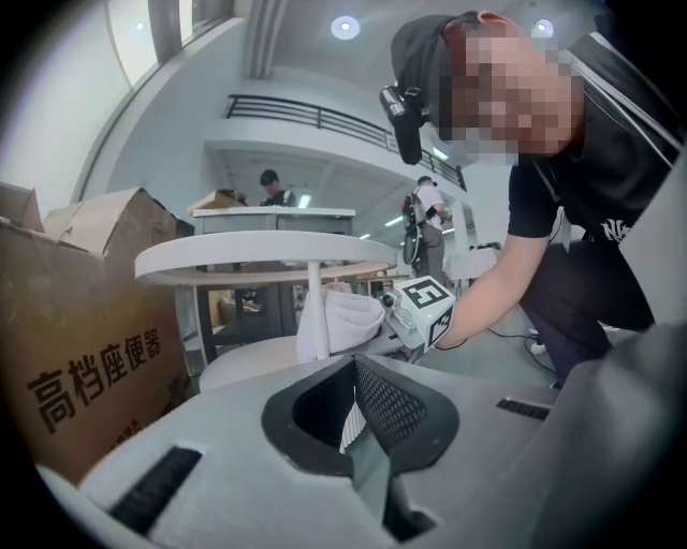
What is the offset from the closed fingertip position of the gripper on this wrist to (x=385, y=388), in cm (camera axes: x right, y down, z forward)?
(1.1, 0.4, -4.0)

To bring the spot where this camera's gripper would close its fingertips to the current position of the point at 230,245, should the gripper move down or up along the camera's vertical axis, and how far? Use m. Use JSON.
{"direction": "up", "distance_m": 0.078}

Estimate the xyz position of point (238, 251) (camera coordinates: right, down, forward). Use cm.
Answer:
(-9.1, -1.9, 12.1)

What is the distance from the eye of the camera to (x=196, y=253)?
110mm

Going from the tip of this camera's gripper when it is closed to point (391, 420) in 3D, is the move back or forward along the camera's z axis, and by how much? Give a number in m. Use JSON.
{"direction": "back", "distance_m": 0.046}

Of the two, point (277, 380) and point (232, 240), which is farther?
point (232, 240)

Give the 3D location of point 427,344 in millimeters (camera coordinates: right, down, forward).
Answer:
(112, 99, 203)

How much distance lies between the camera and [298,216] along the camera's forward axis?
0.768m

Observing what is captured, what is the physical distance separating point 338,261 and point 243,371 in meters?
0.398

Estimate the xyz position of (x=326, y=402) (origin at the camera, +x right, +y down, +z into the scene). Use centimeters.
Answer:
(-1.1, 6.9, 7.3)

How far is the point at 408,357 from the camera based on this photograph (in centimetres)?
20.7

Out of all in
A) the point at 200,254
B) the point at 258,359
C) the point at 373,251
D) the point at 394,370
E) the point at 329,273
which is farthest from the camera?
the point at 329,273

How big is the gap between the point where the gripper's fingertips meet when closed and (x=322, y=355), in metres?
0.065

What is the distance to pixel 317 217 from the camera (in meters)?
0.805

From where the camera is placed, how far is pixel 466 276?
1.815m

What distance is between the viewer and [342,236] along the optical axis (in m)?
0.168

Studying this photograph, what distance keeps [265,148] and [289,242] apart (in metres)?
2.919

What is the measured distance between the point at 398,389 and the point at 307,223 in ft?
2.721

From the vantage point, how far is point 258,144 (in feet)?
6.070

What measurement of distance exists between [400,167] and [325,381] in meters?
3.575

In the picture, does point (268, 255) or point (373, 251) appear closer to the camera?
point (268, 255)

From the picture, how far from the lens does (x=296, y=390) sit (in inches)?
2.47

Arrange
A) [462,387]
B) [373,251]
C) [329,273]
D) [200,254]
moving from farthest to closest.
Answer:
[329,273] → [373,251] → [200,254] → [462,387]

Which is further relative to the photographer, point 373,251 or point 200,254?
point 373,251

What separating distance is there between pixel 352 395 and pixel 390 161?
3479 mm

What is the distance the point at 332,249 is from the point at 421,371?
0.417 feet

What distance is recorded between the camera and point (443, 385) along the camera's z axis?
0.209 ft
